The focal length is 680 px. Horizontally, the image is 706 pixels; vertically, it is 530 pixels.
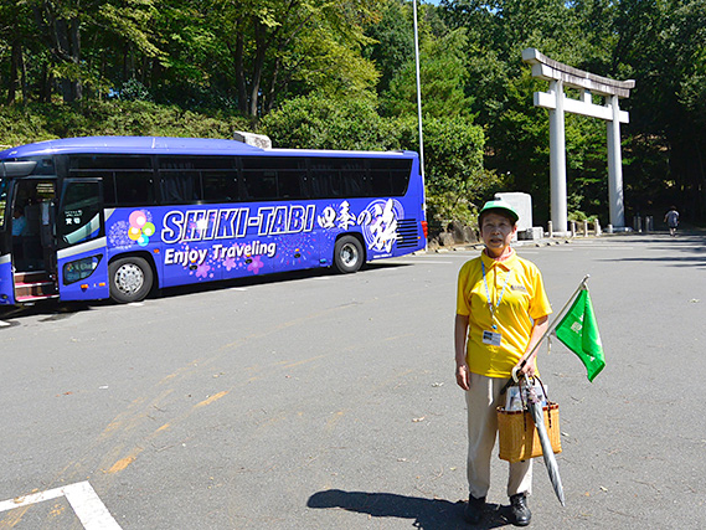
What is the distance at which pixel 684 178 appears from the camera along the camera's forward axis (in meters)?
51.7

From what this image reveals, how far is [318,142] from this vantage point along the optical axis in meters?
27.0

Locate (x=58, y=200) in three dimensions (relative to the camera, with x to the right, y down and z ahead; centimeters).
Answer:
(-560, -123, 1284)

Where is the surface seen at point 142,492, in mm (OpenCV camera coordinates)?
(-1343, 1445, 4301)

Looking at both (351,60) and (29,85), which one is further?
(29,85)

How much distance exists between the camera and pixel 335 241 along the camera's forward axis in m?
18.0

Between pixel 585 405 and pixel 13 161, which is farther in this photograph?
pixel 13 161

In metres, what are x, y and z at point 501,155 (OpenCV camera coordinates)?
(9.68, -7.10, 44.21)

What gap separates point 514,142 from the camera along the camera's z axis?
4287 cm

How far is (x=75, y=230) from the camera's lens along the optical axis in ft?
42.7

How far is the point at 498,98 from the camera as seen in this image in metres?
45.2

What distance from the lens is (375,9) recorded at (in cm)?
3595

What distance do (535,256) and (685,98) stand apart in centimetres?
2766

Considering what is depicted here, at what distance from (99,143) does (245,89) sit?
70.0ft

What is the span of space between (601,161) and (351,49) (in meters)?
18.6

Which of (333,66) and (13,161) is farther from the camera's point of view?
(333,66)

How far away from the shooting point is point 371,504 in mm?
4041

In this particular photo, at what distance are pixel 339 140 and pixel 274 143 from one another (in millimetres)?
2733

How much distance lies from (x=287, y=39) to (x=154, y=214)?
21744 millimetres

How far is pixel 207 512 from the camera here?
398 cm

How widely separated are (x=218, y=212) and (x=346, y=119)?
44.2ft

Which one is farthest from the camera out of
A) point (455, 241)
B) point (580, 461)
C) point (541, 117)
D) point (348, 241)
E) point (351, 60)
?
point (541, 117)

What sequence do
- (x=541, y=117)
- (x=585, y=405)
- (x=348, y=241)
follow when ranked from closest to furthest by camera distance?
(x=585, y=405), (x=348, y=241), (x=541, y=117)
